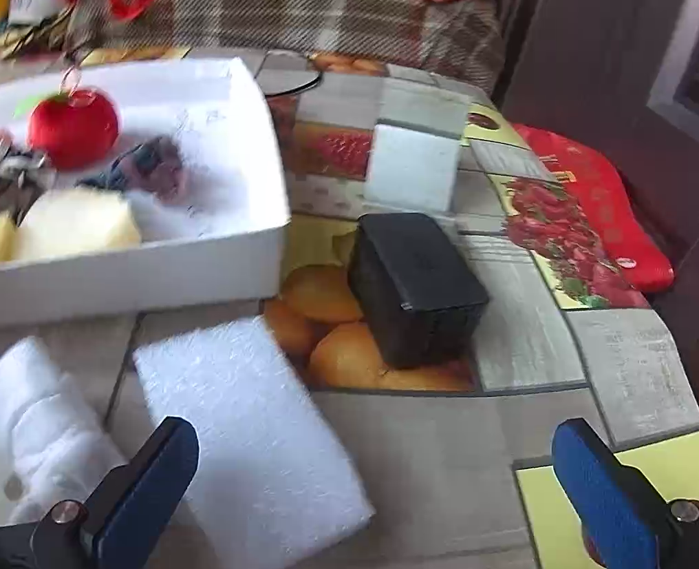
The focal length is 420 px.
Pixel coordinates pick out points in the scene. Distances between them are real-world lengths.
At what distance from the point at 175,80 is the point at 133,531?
0.347 metres

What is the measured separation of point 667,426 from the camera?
156 millimetres

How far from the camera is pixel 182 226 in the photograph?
204mm

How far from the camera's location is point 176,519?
4.32 inches

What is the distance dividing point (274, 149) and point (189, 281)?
76mm

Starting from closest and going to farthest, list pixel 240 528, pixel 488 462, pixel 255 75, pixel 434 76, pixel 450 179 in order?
pixel 240 528, pixel 488 462, pixel 450 179, pixel 255 75, pixel 434 76

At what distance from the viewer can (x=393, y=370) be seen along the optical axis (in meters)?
0.175

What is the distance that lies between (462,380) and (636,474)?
0.354 feet

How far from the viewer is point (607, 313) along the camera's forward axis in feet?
0.682

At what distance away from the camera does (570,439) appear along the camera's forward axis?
9.1 centimetres

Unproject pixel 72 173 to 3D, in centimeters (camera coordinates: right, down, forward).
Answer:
(-17.9, -7.2, 22.4)

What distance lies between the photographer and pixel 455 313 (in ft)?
0.532

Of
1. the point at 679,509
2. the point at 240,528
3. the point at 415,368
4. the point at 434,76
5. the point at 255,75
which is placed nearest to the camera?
the point at 679,509

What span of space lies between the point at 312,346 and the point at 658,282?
0.477m

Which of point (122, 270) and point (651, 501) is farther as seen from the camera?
point (122, 270)

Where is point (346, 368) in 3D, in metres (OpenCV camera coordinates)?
(-0.001, 0.034, 0.173)

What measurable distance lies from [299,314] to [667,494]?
0.189 meters

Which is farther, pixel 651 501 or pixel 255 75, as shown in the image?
pixel 255 75

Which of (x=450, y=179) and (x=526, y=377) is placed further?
(x=450, y=179)

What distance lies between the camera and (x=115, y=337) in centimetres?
15.5

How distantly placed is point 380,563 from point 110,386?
0.374 ft

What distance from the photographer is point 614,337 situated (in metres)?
0.196

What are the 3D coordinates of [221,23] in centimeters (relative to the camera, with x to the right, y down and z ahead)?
(-20.6, -40.8, 55.1)
